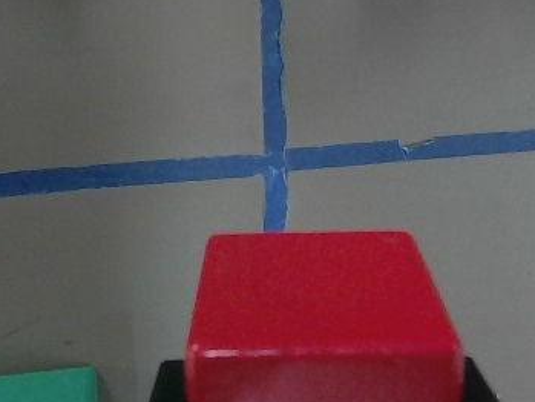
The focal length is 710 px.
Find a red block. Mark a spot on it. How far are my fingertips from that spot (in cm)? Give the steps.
Where the fingertips would meet: at (313, 396), depth ≈ 16.0 cm
Red block: at (324, 350), depth ≈ 13.4 cm
Forward = object depth - fingertip depth = 13.4 - 16.0 = -2.6 cm
Right of the fingertips ≈ 0.0 cm
Down from the fingertips ≈ -1.8 cm
Distance = √(forward² + right² + down²) = √((-2.6)² + 0.0² + (-1.8)²) = 3.2 cm
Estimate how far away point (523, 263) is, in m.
0.331
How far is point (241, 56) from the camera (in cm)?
28.3
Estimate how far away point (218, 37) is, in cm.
28.0
